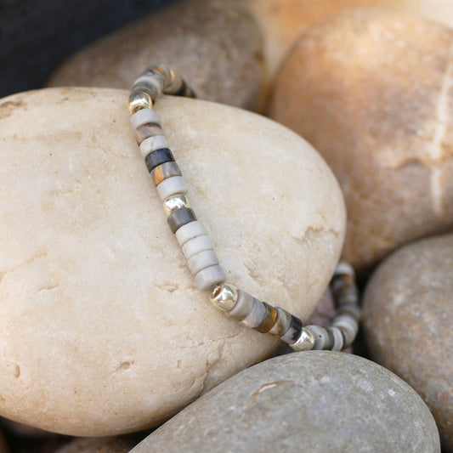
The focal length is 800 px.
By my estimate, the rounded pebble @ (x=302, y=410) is 10.8 cm from the camera.
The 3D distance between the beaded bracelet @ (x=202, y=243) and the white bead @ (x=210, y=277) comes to 0.5 cm.
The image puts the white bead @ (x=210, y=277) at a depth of 11.4 cm.
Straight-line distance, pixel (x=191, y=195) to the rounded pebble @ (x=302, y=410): 3.6 cm.
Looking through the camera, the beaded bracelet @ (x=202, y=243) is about 11.5 cm away.
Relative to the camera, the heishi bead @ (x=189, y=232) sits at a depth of 11.5 cm.
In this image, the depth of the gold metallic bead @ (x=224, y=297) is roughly 11.4 cm.
